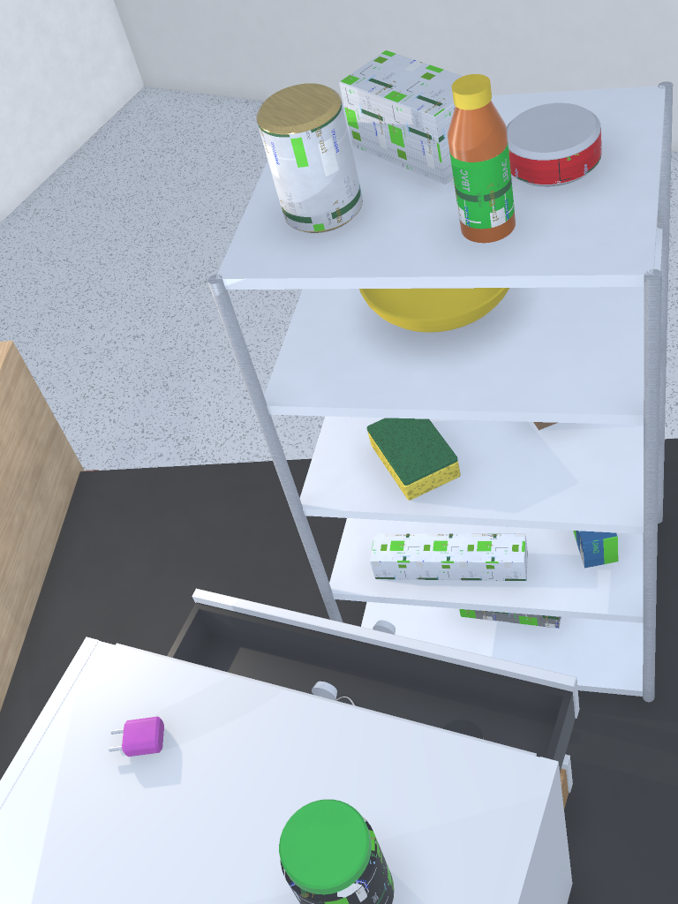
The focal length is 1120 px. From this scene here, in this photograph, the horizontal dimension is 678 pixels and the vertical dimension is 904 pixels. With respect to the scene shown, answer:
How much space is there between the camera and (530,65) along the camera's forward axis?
11.552 feet

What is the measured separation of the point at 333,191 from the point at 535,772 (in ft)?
1.81

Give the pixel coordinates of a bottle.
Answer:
(480, 162)

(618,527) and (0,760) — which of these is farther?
(0,760)

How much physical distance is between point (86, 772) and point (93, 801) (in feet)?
0.11

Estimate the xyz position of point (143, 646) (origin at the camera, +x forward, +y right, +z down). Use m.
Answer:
(1.562, -0.273, 0.272)

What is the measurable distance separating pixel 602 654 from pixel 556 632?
0.07 meters

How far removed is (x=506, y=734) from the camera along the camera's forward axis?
1246 mm

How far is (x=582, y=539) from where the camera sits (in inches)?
49.76

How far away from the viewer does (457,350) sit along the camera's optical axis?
3.628 ft

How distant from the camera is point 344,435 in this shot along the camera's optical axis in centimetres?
128.6

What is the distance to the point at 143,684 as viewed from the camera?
3.830 feet

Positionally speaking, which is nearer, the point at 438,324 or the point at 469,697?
the point at 438,324

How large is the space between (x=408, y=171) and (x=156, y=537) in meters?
0.83

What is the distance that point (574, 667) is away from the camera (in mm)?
1394

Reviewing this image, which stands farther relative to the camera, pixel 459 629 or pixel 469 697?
pixel 459 629

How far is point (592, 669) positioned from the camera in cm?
138.8

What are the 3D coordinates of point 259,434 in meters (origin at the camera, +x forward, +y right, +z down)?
(3.016, -0.215, -0.046)

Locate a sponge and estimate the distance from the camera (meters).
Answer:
[413, 454], 1.203 meters
